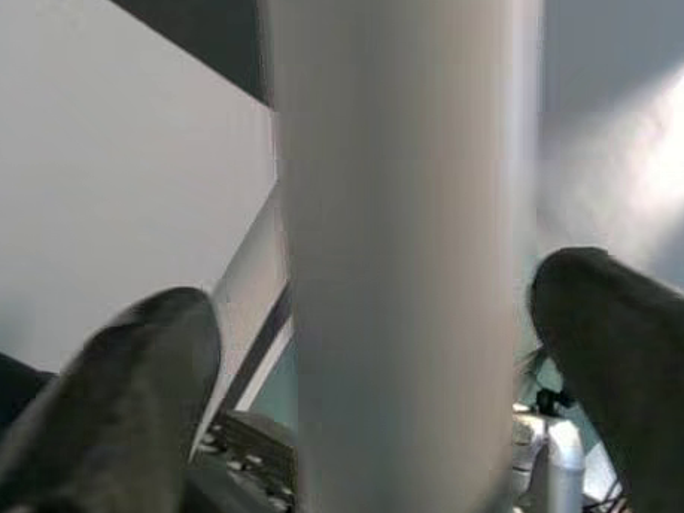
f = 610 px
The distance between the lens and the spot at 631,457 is 78 mm.
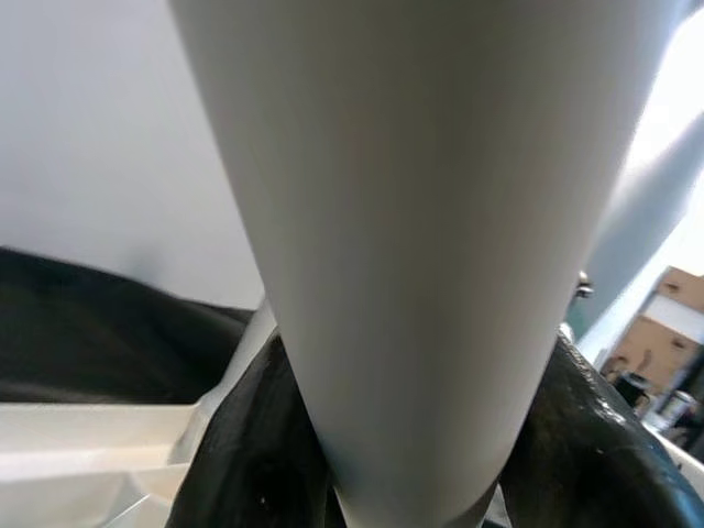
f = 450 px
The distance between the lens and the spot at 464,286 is 50 mm.
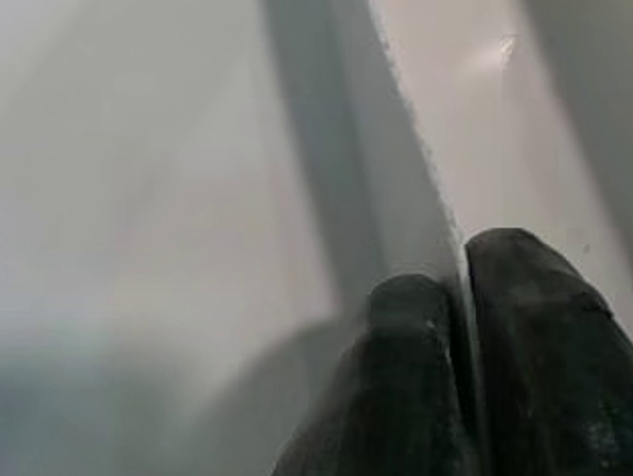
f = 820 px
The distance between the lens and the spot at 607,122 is 137 mm.
